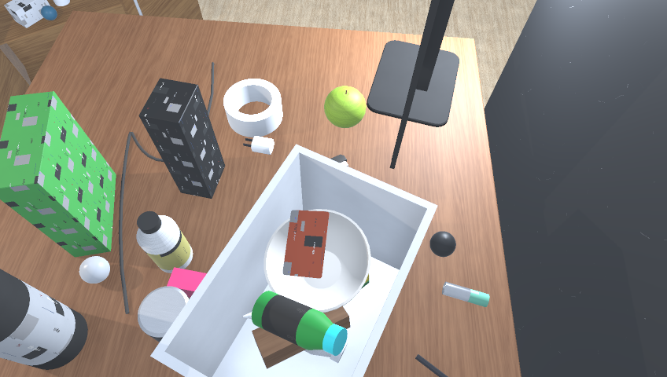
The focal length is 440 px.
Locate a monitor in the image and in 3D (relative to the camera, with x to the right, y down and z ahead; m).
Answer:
(399, 74), at (0.143, -0.247, 0.943)

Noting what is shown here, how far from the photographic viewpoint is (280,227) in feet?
1.90

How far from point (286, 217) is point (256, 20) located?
6.159 feet

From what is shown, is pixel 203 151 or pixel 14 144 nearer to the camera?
pixel 14 144

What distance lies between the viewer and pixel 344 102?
0.82m

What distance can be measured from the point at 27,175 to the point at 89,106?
0.39 metres

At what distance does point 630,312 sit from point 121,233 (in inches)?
30.44

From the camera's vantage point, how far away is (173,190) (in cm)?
79.2

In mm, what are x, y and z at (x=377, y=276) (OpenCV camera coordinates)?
(73, 144, 717)

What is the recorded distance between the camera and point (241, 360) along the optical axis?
645mm

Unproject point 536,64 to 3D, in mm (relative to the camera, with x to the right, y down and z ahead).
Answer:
(426, -262, 920)

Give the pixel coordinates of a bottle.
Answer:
[298, 323]

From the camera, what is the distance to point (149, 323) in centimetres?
55.3

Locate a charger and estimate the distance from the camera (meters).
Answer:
(260, 144), 0.819 meters

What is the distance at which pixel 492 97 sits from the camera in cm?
117.5

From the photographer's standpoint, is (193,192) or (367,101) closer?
(193,192)

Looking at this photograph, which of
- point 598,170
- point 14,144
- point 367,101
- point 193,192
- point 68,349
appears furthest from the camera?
point 367,101

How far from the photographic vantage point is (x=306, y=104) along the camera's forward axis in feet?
2.97

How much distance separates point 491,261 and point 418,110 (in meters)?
0.34

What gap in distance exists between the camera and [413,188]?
0.81 m
